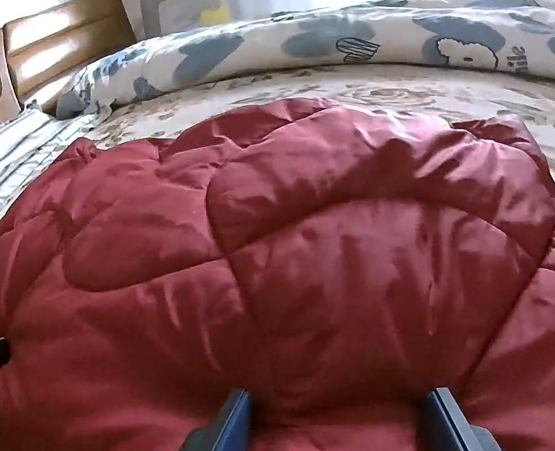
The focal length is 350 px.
the spot at 551,35 z-depth (mm): 631
the spot at 327,154 distance from viewpoint (mm): 173
camera proximity the spot at 153,91 vs the spot at 215,331: spot at 215,331
distance from camera to the spot at 190,16 (mm): 1553
